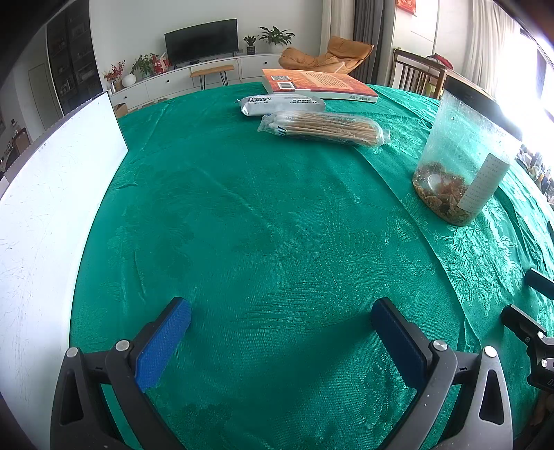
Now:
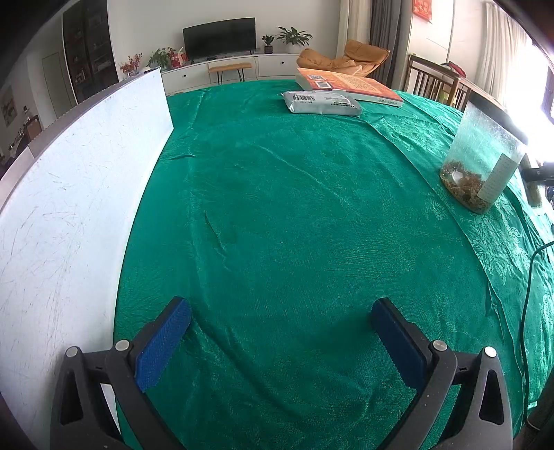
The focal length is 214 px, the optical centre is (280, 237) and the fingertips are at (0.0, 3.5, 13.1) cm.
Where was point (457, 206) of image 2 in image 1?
[432, 220]
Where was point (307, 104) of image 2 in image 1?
[263, 104]
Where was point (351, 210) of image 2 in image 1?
[281, 243]
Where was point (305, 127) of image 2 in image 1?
[253, 138]
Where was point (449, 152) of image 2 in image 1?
[425, 151]
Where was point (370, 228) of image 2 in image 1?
[304, 265]
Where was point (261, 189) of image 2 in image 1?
[188, 222]
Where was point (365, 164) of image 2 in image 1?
[313, 178]
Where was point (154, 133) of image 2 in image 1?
[102, 163]
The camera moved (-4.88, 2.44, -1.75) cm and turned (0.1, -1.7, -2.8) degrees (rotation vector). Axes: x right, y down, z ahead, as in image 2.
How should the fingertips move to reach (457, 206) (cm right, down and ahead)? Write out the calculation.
In image 1: (432, 220)
Lens distortion: too large to triangulate
Estimated depth ≈ 16.6 cm
Right of the camera ≈ 18.7 cm
Down from the camera ≈ -3.3 cm
From the fingertips = (right, down, depth) - fingertips = (18.7, -3.3, 16.6) - (0.0, 3.5, 13.1) = (18.7, -6.8, 3.5) cm
If I closed now, would that point be between the fingertips? no
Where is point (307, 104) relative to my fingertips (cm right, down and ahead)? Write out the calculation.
In image 1: (263, 104)
Lens distortion: too large to triangulate
Estimated depth ≈ 25.6 cm
Right of the camera ≈ 3.9 cm
Down from the camera ≈ -18.7 cm
From the fingertips = (right, down, depth) - fingertips = (3.9, -18.7, 25.6) - (0.0, 3.5, 13.1) = (3.9, -22.2, 12.5) cm
If I closed now, would that point be between the fingertips? no
